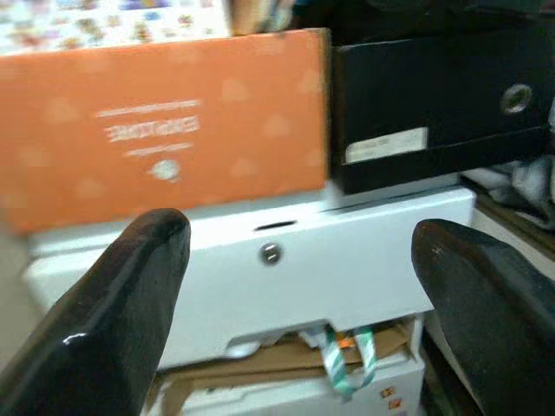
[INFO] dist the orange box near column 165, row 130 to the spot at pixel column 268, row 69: 9.5 cm
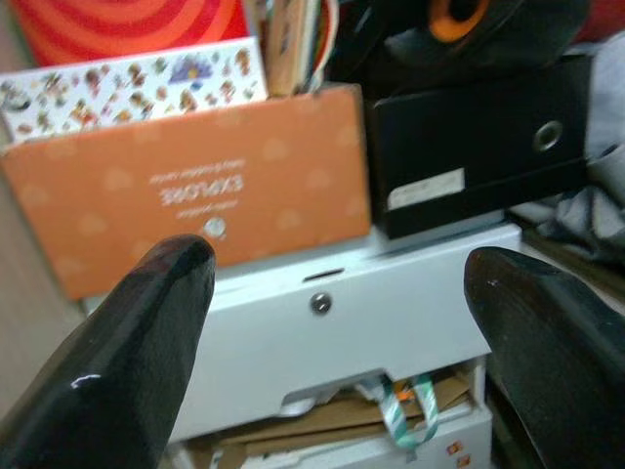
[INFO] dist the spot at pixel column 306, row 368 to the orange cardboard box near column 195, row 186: 21.5 cm
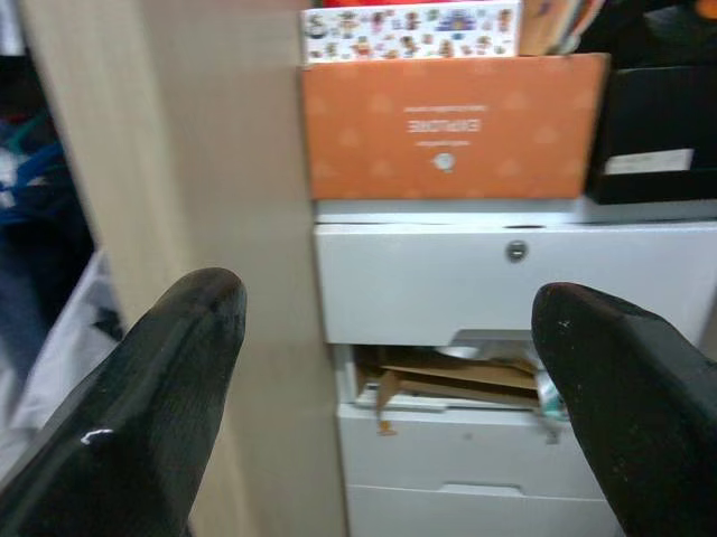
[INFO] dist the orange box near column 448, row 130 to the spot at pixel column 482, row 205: 8.8 cm
